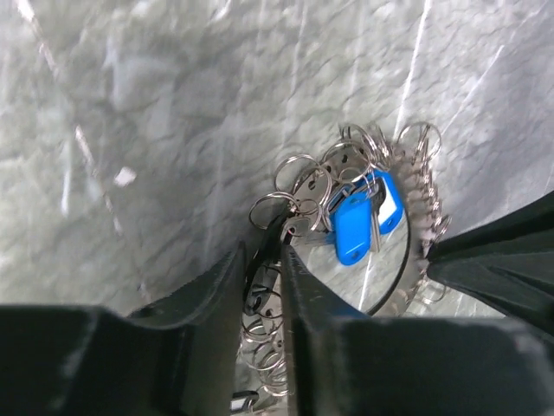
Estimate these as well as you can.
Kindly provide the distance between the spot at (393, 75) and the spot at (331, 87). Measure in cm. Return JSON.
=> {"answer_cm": 4.2}
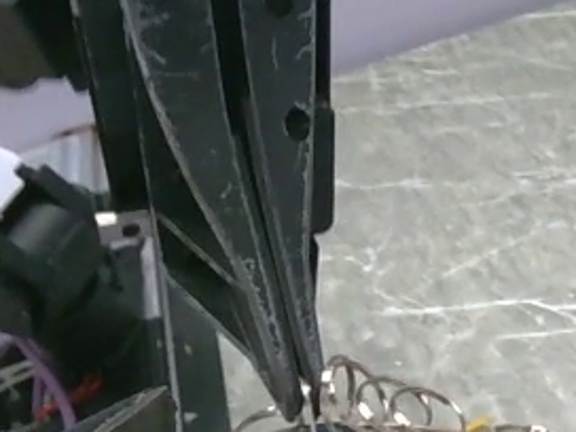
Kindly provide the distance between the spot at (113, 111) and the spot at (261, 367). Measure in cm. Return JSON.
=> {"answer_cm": 8.5}
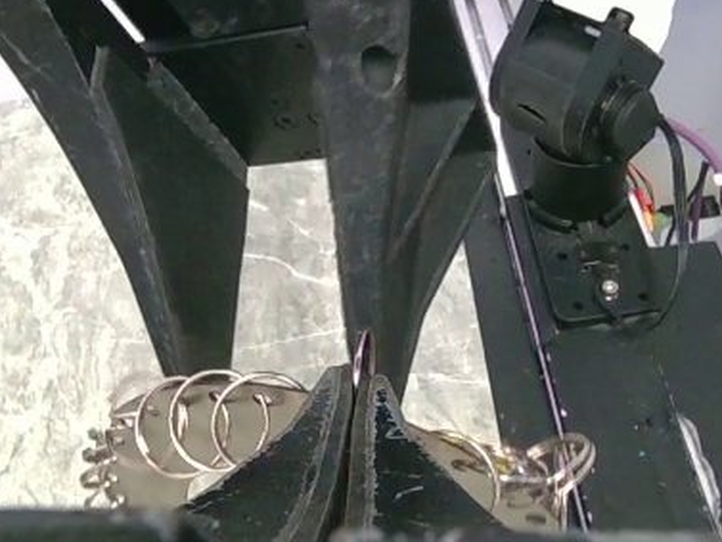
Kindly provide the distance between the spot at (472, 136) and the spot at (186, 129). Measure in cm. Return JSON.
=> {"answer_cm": 7.0}
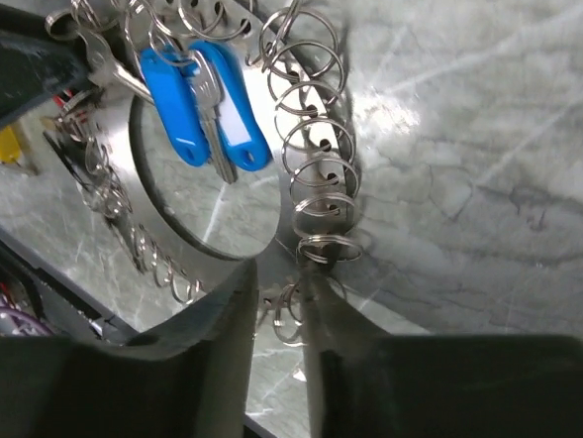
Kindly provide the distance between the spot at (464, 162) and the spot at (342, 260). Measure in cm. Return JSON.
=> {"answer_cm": 5.7}
